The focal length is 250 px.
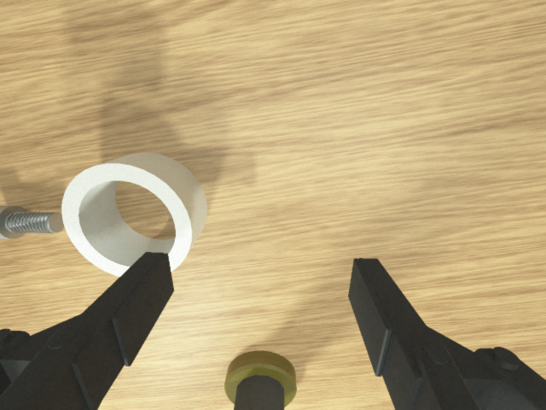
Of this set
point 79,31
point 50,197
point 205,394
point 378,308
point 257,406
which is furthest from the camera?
point 205,394

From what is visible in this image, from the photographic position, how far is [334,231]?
25.2 cm

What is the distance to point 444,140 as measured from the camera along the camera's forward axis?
8.60 inches

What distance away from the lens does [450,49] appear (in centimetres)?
19.4

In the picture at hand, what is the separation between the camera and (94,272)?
274 mm

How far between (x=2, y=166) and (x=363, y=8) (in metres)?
0.339

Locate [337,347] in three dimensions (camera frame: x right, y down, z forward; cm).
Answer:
(7.9, 17.3, 30.8)

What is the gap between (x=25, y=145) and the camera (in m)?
0.226

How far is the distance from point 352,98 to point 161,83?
15.7cm

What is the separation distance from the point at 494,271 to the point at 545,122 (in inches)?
5.85

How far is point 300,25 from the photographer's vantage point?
190 mm

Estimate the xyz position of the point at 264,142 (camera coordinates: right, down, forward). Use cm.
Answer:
(-0.8, -5.5, 22.2)

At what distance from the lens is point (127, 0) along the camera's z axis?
0.612 feet

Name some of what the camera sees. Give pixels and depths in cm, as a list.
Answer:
- bolt (27, 222): 22.8 cm

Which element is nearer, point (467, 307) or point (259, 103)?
point (259, 103)

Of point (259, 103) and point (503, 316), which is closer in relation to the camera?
point (259, 103)

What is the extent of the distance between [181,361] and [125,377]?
0.084 meters

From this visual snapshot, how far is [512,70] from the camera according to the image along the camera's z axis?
19.9 cm
